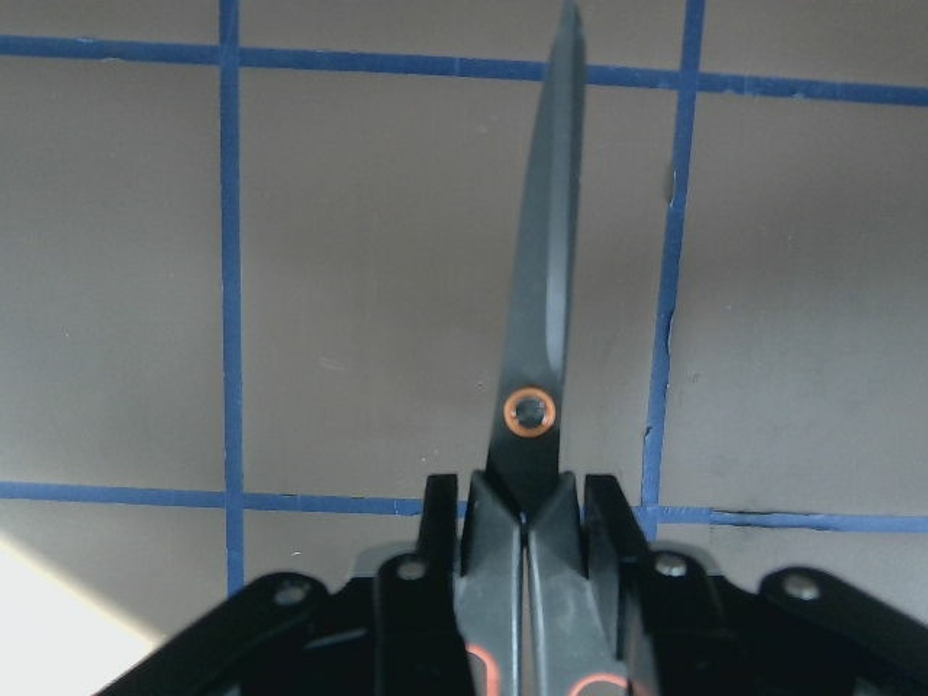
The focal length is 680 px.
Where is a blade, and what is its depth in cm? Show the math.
Location: (524, 453)
Edge pixels: (519, 513), (553, 46)
Size in the image = sqrt((553 - 519)^2 + (513 - 46)^2) = 468 px
Physical size ≈ 9.5 cm
Distance = focal length * physical size / size in the image = 680 * 9.5 / 468 = 13.8 cm
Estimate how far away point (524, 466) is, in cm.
14.1
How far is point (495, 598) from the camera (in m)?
0.141
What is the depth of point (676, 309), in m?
0.375
